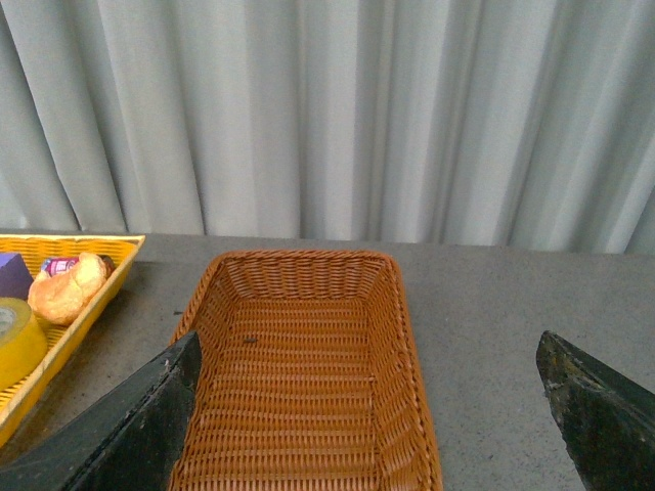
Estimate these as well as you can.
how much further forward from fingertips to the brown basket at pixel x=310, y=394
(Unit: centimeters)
21.2 centimeters
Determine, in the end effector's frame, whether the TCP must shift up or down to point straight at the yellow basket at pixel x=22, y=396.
down
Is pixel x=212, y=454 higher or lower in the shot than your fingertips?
lower
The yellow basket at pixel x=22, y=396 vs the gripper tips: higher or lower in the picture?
lower
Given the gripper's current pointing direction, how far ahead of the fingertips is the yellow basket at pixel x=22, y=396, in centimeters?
17.0 centimeters
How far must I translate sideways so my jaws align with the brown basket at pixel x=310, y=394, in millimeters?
left: 27 millimeters
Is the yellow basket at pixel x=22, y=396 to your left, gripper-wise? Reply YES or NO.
YES
